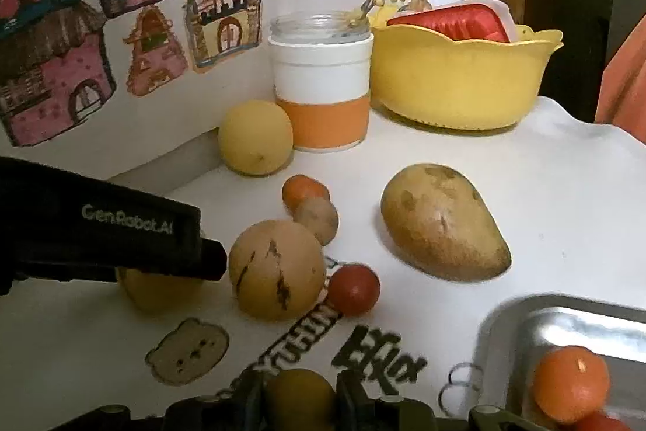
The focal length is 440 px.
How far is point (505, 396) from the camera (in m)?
0.154
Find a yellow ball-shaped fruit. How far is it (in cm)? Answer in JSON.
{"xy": [255, 138], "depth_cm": 29.7}
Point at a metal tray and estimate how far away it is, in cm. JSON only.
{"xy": [645, 336], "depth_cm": 16.2}
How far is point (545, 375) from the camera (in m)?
0.149
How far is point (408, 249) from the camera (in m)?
0.214
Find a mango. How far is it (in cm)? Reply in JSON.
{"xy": [444, 222], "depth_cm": 19.7}
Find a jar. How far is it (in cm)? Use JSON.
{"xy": [321, 85], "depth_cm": 30.6}
